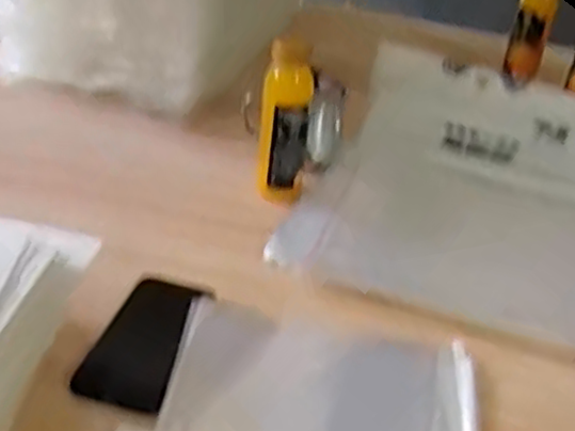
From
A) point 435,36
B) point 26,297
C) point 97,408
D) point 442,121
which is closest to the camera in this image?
point 26,297

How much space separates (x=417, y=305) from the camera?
0.741 meters

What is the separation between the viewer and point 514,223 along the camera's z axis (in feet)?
2.767

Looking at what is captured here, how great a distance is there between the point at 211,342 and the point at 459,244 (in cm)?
30.6

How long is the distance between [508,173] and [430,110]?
0.421ft

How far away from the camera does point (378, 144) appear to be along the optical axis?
2.999 ft

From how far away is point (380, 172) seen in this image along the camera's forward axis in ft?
2.899

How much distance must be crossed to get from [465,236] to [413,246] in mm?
60

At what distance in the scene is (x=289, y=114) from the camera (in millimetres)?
800

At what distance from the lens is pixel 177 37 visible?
932 millimetres

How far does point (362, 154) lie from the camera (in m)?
0.910

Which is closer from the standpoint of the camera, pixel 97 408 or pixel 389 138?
pixel 97 408

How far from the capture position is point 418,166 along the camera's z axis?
0.897m

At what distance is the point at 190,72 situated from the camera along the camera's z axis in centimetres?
93.6

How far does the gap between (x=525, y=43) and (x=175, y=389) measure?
28.85 inches

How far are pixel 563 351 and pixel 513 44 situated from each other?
54.2 cm

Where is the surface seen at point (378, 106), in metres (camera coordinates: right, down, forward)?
(0.112, -0.135, 0.966)

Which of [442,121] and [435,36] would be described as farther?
[435,36]

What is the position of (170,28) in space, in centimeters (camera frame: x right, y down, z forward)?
(-14.0, -22.4, 93.1)

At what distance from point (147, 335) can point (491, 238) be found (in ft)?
1.256

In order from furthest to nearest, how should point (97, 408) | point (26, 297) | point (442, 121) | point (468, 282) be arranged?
point (442, 121)
point (468, 282)
point (97, 408)
point (26, 297)

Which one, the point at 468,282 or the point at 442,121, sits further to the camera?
the point at 442,121

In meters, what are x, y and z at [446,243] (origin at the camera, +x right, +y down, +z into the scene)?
(0.166, 0.030, 0.819)
